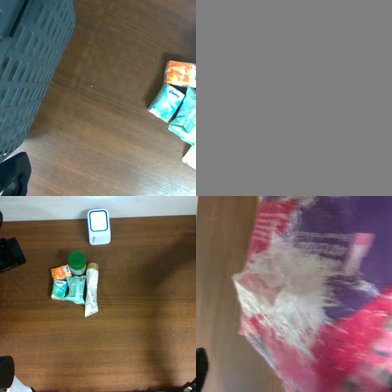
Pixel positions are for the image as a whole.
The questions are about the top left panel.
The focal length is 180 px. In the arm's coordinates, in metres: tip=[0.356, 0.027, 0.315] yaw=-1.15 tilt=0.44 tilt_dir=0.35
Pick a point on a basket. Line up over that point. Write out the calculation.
Basket: at (4, 81)
Spot straight below the gripper: (114, 110)
Error right in the picture ~ -0.124 m
Error up in the picture ~ 0.050 m
Picture right, in the arm's axes = (cos(yaw), sin(yaw)) = (cos(-1.15), sin(-1.15)) = (0.408, -0.913)
Picture up, in the arm's axes = (-sin(yaw), cos(yaw)) = (0.913, 0.408)
Move = error right * picture right + error up * picture up = -0.124 * (0.408, -0.913) + 0.050 * (0.913, 0.408) = (-0.005, 0.134) m
New position = tip + move = (0.356, 0.027) + (-0.005, 0.134) = (0.351, 0.161) m
Length of the move = sqrt((-0.005)**2 + 0.134**2) = 0.134 m
Lined up before the move (within 0.02 m)? 0.134 >= 0.02, so no
